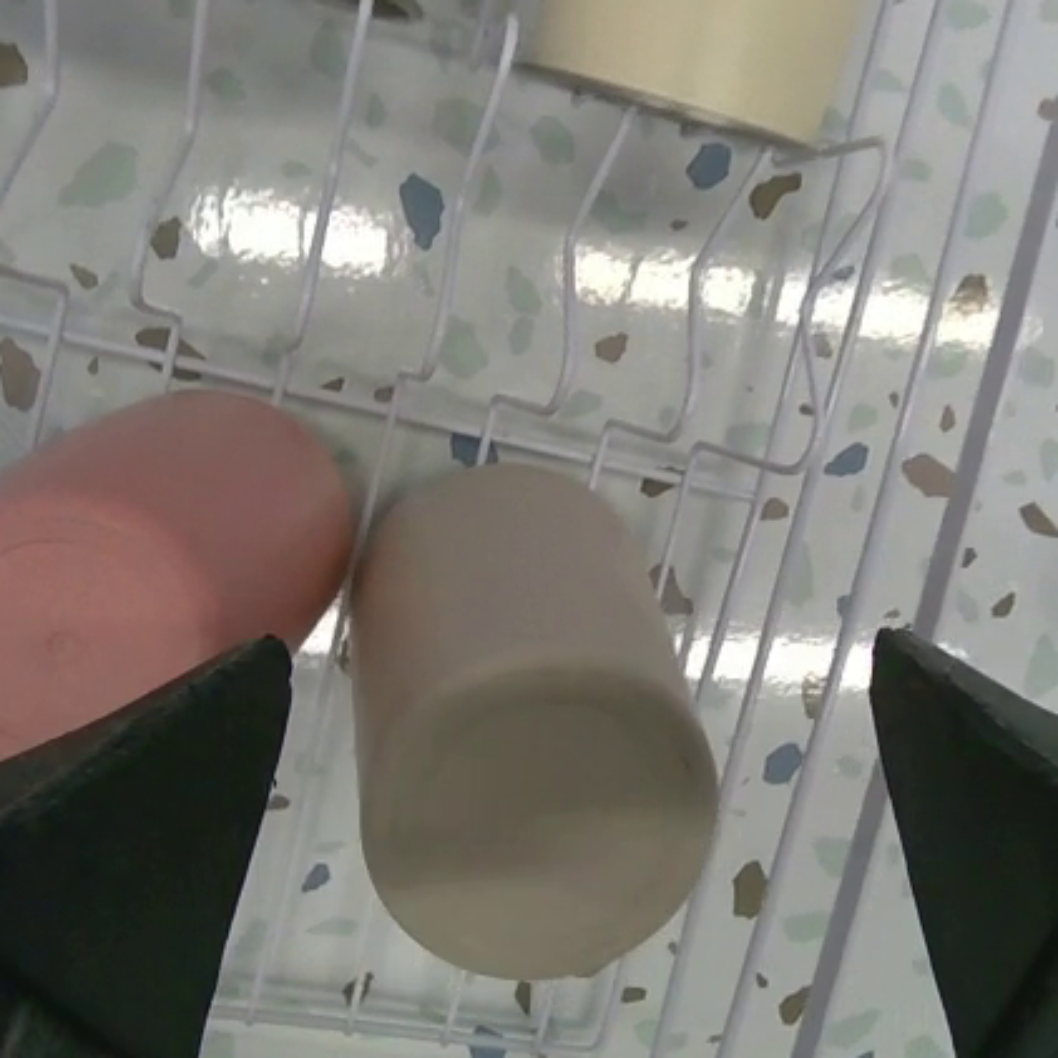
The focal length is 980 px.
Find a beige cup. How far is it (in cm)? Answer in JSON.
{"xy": [534, 752], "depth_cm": 15.9}
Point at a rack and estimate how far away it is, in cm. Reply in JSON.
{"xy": [355, 978], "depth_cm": 31.4}
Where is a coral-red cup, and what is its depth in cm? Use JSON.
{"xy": [177, 529], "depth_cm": 17.1}
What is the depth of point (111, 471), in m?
0.174
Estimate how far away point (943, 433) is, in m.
0.324
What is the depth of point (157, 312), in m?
0.279
